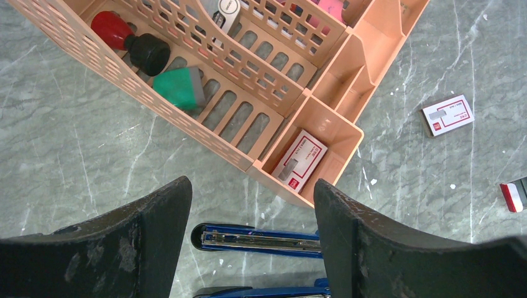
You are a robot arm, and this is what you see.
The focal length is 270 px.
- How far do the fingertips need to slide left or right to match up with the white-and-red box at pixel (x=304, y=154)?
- Right: 5.3 centimeters
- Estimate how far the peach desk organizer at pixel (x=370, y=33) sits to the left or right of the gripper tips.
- Right: 13.9 centimeters
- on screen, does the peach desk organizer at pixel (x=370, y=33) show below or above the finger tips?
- Above
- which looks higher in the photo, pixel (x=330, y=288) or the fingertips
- The fingertips
